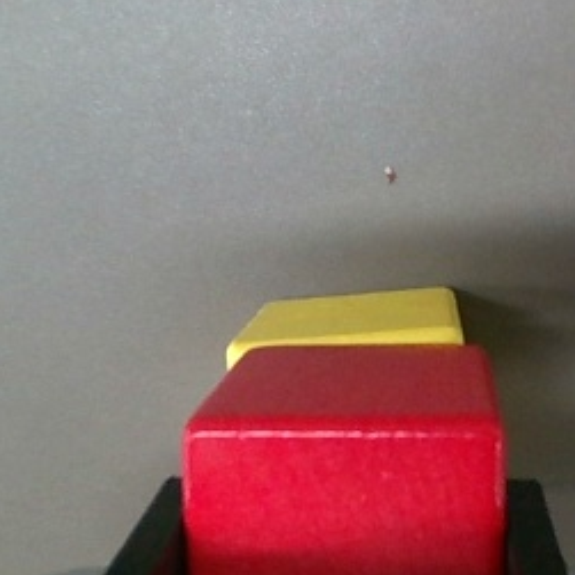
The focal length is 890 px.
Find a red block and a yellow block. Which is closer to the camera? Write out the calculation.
Red block: pixel (344, 466), depth ≈ 13.9 cm
Yellow block: pixel (415, 317), depth ≈ 20.1 cm
Depths: 13.9 < 20.1
Closer to the camera: red block
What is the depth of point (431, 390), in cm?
15.6
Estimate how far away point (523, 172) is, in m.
0.226
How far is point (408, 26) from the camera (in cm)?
22.3
